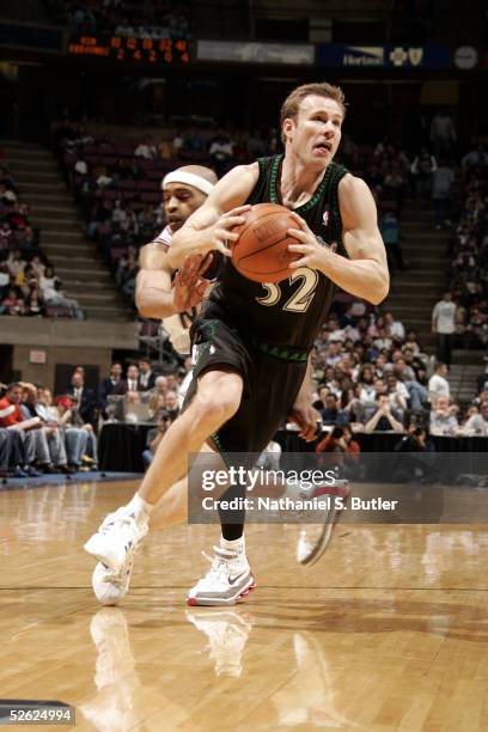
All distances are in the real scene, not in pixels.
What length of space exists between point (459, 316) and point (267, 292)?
16012 mm

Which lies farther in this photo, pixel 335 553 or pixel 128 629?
pixel 335 553

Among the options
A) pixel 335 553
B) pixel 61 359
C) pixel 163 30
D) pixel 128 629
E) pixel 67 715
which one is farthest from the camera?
pixel 163 30

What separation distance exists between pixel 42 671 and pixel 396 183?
22466 mm

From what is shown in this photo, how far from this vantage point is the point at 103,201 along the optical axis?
75.9 feet

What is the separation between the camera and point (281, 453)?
1382 centimetres

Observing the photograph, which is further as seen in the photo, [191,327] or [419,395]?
[419,395]

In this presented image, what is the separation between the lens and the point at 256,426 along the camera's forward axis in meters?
4.57

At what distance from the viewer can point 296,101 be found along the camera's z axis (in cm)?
451

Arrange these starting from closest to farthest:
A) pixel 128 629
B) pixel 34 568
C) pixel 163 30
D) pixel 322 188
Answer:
pixel 128 629, pixel 322 188, pixel 34 568, pixel 163 30

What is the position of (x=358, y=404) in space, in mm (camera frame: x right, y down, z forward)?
(1532, 521, 14961)

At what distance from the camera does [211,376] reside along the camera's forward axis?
167 inches

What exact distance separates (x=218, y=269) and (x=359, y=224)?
811mm

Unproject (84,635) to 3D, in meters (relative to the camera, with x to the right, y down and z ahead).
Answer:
(-0.52, 0.87, 3.61)

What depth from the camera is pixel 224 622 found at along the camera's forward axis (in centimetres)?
403

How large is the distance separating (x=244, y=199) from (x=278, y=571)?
6.91ft

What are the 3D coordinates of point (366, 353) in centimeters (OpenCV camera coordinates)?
(200, -20, 1819)

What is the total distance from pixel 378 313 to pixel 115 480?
8305 millimetres

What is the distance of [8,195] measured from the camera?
22172 millimetres

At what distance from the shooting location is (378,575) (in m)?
5.50

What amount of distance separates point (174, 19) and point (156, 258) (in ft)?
71.4

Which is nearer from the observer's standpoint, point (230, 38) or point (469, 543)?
point (469, 543)

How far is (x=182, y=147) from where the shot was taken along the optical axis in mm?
25141
